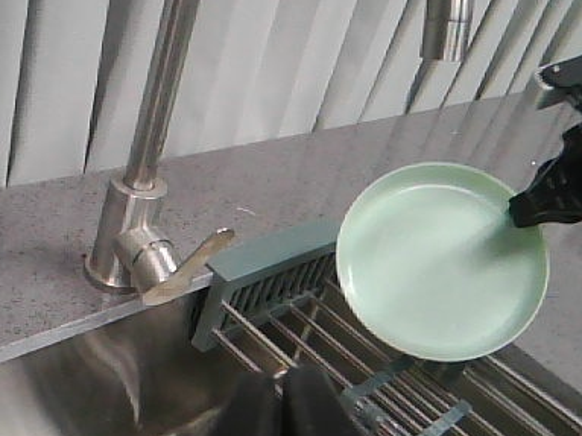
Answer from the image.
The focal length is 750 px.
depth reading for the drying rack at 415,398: 734 mm
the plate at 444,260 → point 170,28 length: 286 mm
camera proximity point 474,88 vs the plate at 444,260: the plate at 444,260
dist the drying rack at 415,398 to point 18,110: 454 mm
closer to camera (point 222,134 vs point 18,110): point 18,110
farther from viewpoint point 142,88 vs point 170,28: point 142,88
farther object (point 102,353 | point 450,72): point 450,72
